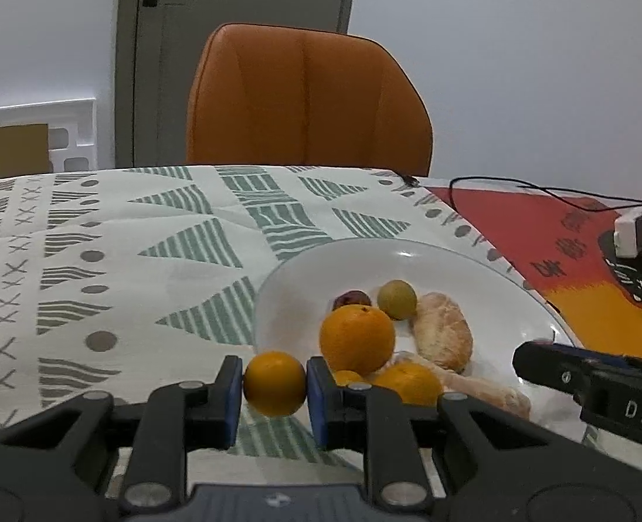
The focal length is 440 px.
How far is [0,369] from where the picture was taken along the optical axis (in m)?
0.19

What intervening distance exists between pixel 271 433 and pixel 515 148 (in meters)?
1.01

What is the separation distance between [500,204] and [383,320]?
1.361 feet

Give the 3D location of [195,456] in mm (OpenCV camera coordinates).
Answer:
(-59, 96, 191)

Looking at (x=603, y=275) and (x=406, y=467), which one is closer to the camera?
(x=406, y=467)

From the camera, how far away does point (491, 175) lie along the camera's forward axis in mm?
1088

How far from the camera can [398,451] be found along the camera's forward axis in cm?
7.4

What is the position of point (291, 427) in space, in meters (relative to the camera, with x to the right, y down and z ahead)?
(-0.014, 0.086, 0.214)

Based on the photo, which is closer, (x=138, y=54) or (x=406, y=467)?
(x=406, y=467)

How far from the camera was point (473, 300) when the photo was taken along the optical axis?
1.016ft

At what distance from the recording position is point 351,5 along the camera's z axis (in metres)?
1.57

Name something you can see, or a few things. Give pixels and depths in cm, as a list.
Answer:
- small orange [275,383]: 13.1 cm

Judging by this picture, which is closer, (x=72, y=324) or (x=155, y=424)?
(x=155, y=424)

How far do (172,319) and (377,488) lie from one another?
223 millimetres

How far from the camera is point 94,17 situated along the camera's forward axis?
48.25 inches

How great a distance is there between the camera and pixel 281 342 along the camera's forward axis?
0.23 metres

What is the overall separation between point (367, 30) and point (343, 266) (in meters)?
1.51

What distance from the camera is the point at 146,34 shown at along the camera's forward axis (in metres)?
1.34
